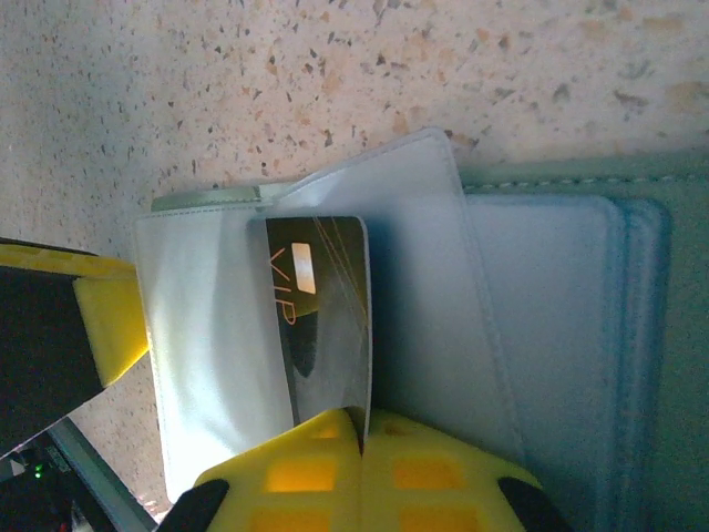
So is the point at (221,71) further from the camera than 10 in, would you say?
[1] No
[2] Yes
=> 1
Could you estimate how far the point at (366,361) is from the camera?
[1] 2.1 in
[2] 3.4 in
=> 2
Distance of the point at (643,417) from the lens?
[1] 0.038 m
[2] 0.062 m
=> 2
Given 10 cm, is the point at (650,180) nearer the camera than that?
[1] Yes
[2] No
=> 1
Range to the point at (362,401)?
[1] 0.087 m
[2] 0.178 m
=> 1
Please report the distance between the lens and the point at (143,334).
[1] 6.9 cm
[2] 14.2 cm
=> 2
